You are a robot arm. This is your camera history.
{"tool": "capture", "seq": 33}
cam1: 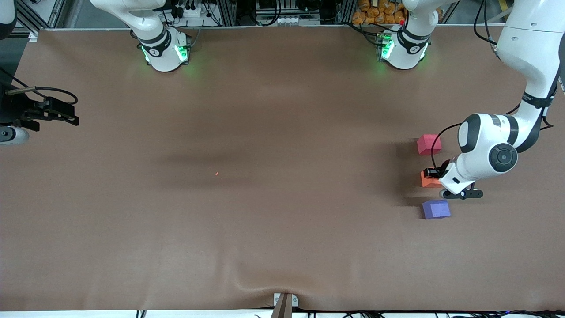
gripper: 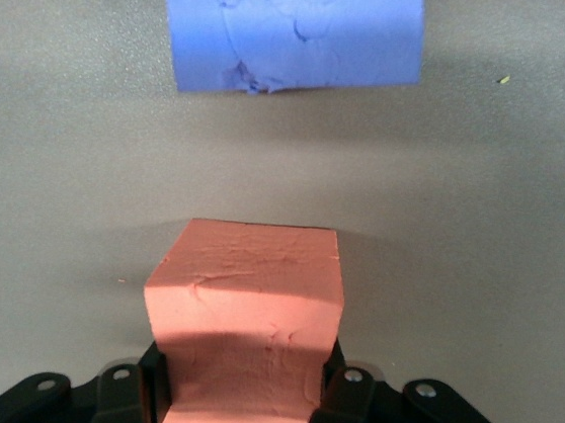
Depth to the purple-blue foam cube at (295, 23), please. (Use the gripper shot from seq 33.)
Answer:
9.4 cm.
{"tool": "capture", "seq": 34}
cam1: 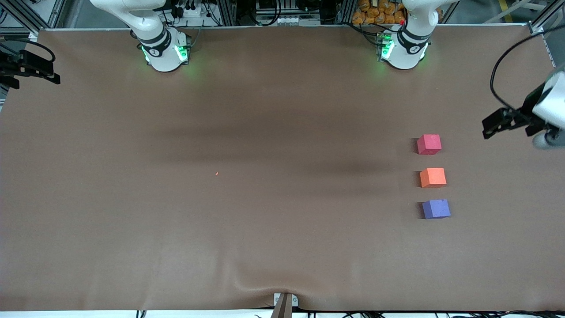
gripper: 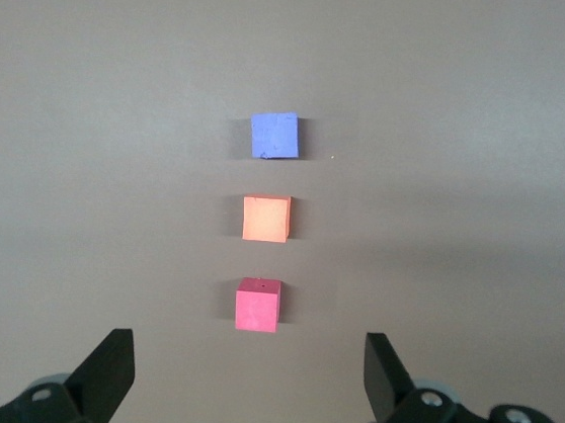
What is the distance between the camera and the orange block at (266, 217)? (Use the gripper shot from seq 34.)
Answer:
55.1 cm.
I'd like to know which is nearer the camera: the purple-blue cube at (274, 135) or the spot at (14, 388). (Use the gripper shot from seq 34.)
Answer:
The purple-blue cube at (274, 135).
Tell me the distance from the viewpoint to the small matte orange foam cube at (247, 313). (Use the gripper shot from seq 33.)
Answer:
12.3 cm.
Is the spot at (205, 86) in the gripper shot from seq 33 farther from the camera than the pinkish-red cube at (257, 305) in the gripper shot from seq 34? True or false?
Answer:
False.
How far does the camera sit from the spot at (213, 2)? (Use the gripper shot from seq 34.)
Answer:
55.9 cm.
